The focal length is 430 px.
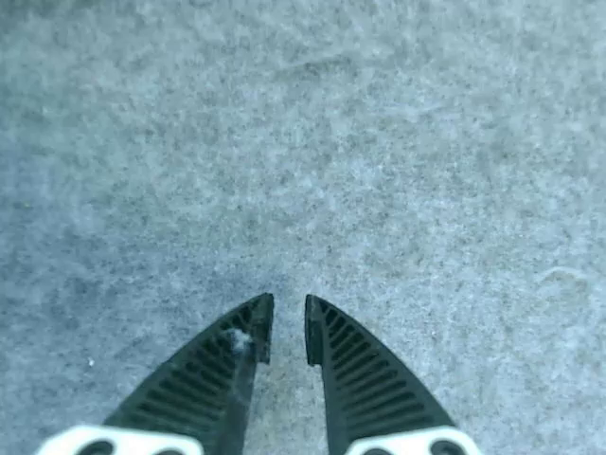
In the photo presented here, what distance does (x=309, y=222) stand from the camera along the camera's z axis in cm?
15.9

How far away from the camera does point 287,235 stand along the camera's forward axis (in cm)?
15.6

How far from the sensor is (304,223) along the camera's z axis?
0.158 meters

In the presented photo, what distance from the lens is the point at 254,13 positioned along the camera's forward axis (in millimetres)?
169
